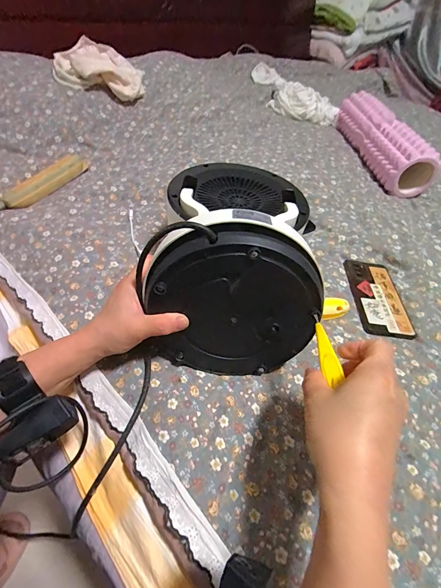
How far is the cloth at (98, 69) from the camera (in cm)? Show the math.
Endpoints: (52, 60), (144, 89)
Actual size ≈ 23.6 cm
Size in pixels = sqrt((144 - 52)^2 + (89 - 60)^2) = 96 px
Focal length ≈ 310 px
Depth = focal length * actual size / size in pixels = 310 * 23.6 / 96 = 76.2 cm
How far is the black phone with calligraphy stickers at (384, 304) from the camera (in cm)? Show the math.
Endpoints: (345, 260), (414, 338)
Actual size ≈ 17.1 cm
Size in pixels = sqrt((414 - 345)^2 + (338 - 260)^2) = 104 px
Depth = focal length * actual size / size in pixels = 310 * 17.1 / 104 = 51.0 cm
